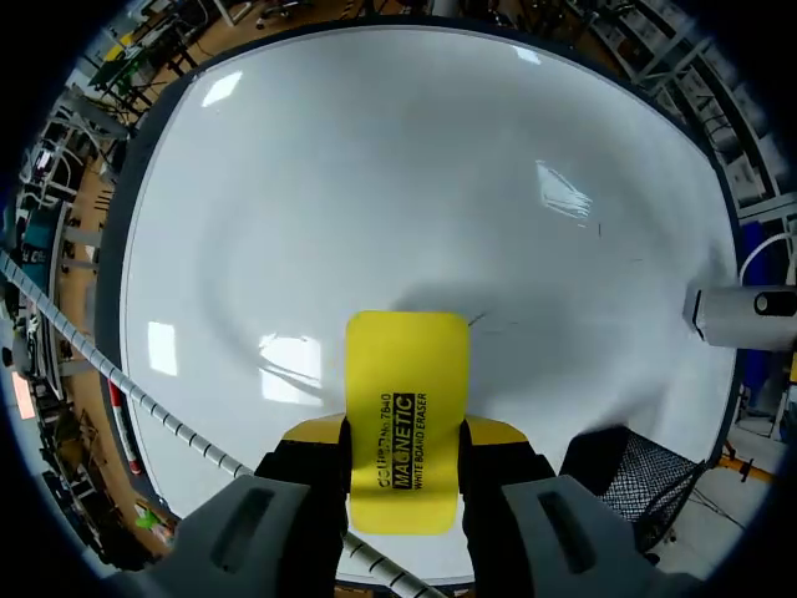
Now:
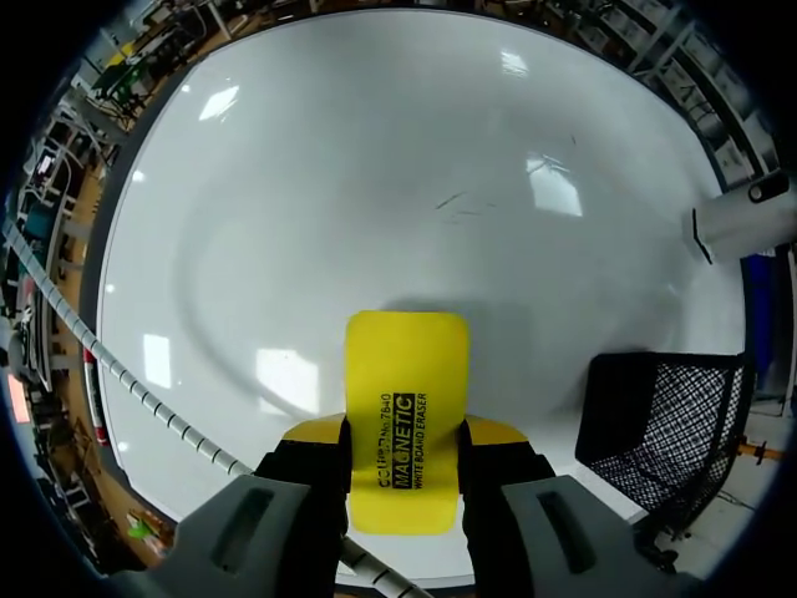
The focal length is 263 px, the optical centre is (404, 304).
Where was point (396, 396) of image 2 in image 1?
moved
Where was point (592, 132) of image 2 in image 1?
[619, 212]
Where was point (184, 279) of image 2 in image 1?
[221, 367]
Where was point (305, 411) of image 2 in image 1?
hidden
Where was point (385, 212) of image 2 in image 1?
hidden
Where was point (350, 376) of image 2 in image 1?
moved
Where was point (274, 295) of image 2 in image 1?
[317, 399]
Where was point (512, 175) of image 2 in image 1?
[535, 286]
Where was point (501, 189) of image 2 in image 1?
[522, 305]
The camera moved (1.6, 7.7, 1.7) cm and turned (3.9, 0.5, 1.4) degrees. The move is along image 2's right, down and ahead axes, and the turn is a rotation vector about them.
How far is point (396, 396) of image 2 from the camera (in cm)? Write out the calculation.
Same point in image 1: it moved, so can't triangulate
Depth ≈ 9.1 cm
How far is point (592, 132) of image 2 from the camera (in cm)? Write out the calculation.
Same point in image 1: (619, 212)
Lens distortion: too large to triangulate
Depth ≈ 14.5 cm
